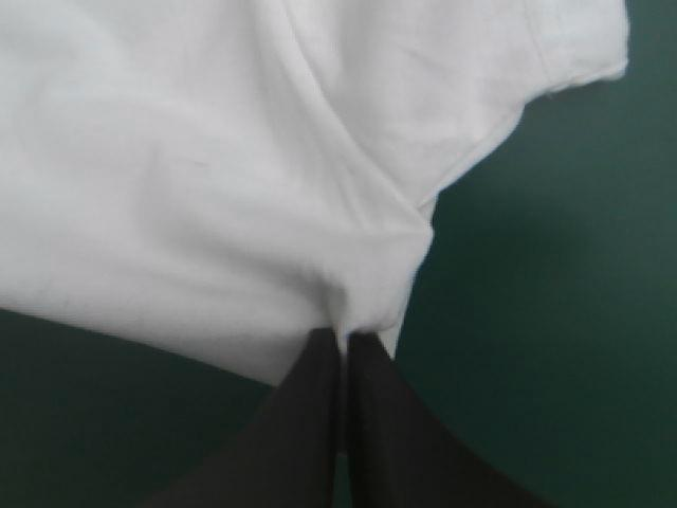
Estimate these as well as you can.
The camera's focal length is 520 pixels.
**From where this photo was taken, how far away is the spot at pixel <384, 468>? (in centimetres) Format: JSON**
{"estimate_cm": 6.8}

**What's the distance from my viewpoint to the spot at pixel <535, 308>? (in centimetres) Format: JSON**
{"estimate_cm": 15.0}

**What is the Euclidean distance between the spot at pixel <602, 204> and the spot at pixel <525, 251>? (in centimetres) Format: JSON**
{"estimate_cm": 2.3}

**Compared to the spot at pixel <613, 160>, how much farther from the lens is the spot at pixel <168, 449>? (in centimetres) Format: JSON**
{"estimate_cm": 4.8}

**How long would a straight line from the spot at pixel <168, 449> to the spot at pixel <535, 308> be? (in centimetres) Format: JSON**
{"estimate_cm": 13.3}

